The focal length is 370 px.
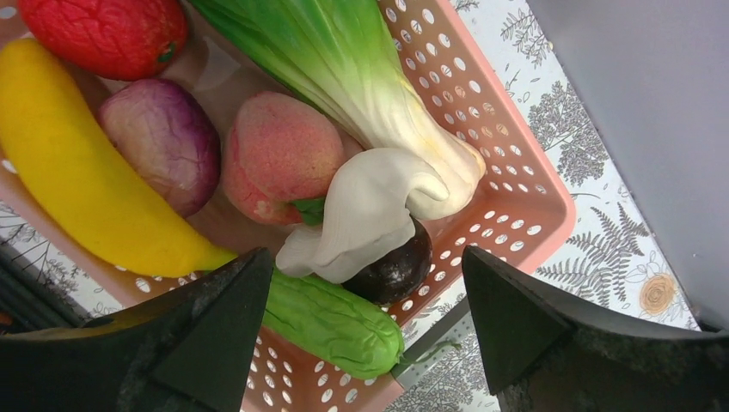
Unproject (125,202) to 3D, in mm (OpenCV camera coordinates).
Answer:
(-106, -3, 161)

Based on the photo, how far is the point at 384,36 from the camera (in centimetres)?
19.6

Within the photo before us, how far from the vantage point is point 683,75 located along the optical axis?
0.26 m

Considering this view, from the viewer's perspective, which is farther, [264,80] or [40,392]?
[264,80]

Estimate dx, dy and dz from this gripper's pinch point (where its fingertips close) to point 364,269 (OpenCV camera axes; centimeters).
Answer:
(-0.1, 1.4, 5.5)

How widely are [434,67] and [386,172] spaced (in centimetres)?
7.7

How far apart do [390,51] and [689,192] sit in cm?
29.6

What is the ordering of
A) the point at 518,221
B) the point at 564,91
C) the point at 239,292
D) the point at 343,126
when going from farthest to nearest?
the point at 564,91 → the point at 518,221 → the point at 343,126 → the point at 239,292

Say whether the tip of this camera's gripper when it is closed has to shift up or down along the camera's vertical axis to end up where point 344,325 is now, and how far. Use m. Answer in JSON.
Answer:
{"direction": "down", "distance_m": 0.043}

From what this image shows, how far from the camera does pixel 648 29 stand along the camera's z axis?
25.5cm

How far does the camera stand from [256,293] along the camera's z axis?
0.13 meters

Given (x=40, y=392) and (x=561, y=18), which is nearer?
(x=40, y=392)

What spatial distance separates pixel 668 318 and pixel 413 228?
1.100 feet

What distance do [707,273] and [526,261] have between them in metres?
0.29

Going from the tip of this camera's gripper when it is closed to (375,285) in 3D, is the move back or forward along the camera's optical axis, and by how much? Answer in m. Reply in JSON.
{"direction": "forward", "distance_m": 0.057}

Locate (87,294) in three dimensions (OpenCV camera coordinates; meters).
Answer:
(-0.181, 0.055, 0.237)

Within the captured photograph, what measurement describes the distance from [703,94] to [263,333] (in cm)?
34.4

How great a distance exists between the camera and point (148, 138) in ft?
0.58

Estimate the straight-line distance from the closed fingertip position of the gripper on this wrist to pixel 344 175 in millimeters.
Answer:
49

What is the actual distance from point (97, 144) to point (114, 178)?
17 mm

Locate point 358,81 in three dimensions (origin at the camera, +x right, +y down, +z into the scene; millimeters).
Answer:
(-5, -68, 195)

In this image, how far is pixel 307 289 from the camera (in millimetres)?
209

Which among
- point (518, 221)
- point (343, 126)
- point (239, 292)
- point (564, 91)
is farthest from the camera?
point (564, 91)

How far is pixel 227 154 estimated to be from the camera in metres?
0.19

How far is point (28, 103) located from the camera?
15.6 centimetres

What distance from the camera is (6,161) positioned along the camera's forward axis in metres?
0.15
